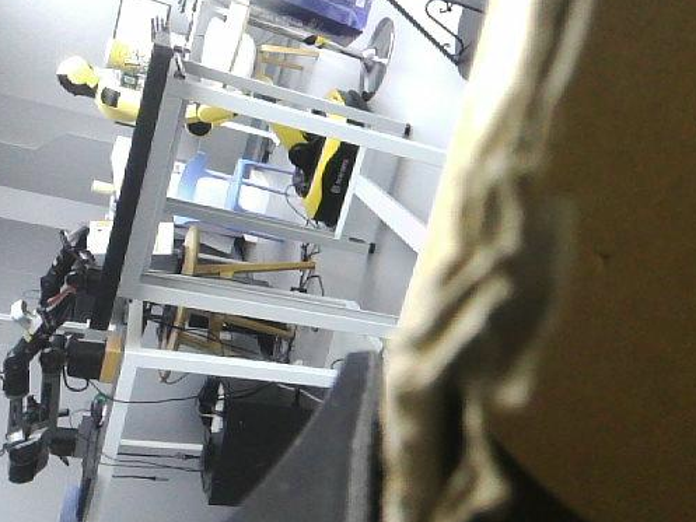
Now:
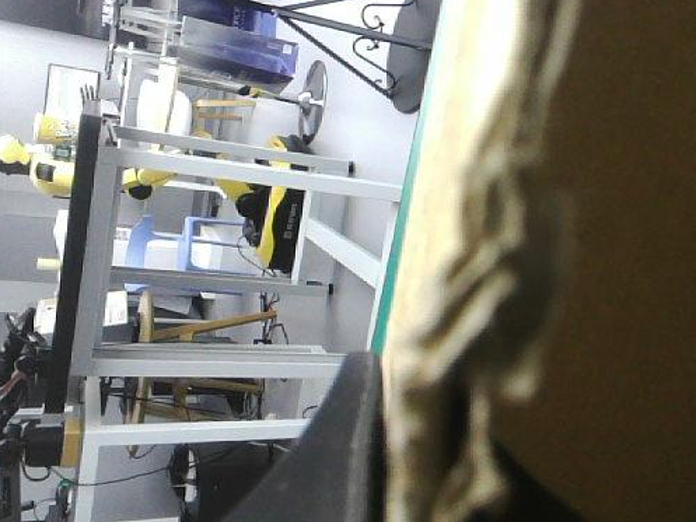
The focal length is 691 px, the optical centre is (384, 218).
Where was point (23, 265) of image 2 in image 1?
[78, 185]
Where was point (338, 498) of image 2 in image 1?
on the gripper
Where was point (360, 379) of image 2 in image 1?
on the gripper
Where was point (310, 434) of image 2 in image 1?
on the gripper
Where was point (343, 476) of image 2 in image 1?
on the gripper
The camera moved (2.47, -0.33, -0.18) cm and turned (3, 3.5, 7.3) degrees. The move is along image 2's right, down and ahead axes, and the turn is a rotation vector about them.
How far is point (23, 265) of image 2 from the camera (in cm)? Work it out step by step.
In image 1: (78, 185)
Lens distortion: small
With the camera's turn undone = (78, 185) rotated by (-3, -3.5, -7.3) degrees = (27, 264)
Disparity in x = 27 - 23 = 4 px, too small to triangulate
Depth by eye: about 457.4 cm
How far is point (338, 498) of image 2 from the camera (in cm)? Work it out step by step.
In image 1: it moves with the camera, so can't triangulate
Depth by eye: about 7.4 cm
